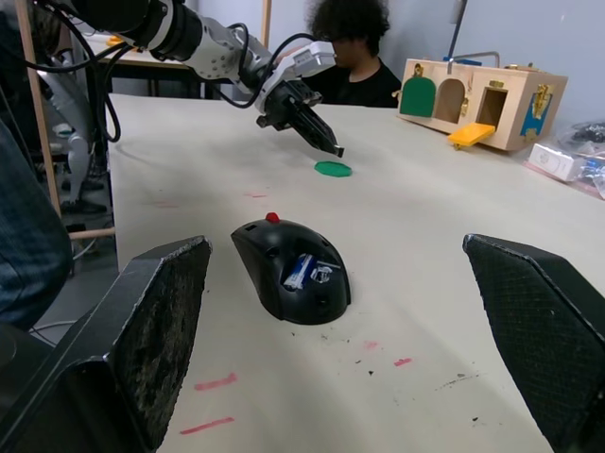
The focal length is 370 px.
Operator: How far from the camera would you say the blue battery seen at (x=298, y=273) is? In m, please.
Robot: 0.233 m
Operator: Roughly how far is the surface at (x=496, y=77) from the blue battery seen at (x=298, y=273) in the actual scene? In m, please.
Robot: 0.608 m
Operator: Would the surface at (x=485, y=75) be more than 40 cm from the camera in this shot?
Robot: yes
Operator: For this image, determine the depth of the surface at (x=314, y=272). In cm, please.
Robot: 23.5 cm
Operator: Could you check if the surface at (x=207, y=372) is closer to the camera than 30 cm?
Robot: yes
